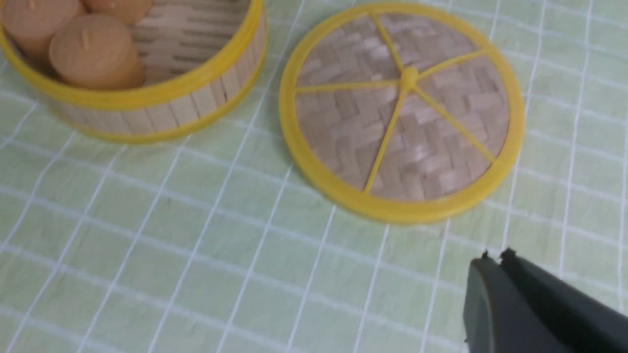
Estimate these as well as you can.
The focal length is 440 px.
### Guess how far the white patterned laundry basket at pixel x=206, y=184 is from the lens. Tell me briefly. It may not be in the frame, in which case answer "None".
None

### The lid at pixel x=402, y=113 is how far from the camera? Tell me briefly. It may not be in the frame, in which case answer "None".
Looks like 0.393 metres.

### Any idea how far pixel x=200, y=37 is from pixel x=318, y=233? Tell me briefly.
Estimated: 0.212 metres.

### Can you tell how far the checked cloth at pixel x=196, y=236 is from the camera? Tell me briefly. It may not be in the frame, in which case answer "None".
0.375 metres.

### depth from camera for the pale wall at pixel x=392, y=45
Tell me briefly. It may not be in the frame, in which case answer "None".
None

